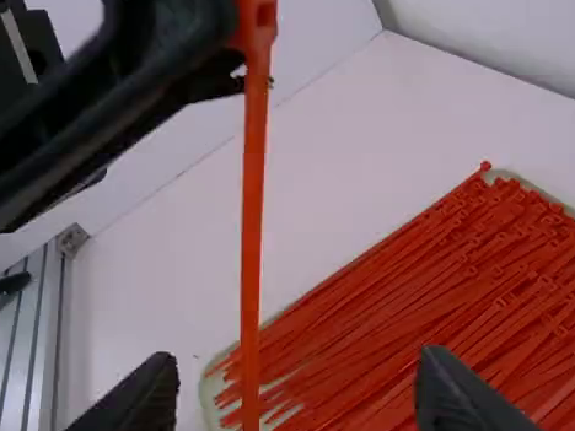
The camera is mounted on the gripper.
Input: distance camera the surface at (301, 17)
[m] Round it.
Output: Approximately 0.75 metres.
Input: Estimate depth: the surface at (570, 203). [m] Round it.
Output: Somewhere near 0.42 metres.
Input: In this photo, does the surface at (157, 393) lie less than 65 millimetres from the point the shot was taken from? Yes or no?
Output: no
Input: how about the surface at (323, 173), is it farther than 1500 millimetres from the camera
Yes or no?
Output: no
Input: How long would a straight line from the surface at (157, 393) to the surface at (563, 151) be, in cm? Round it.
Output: Around 49 centimetres, point to point.
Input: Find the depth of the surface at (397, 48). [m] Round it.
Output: The depth is 0.76 metres.
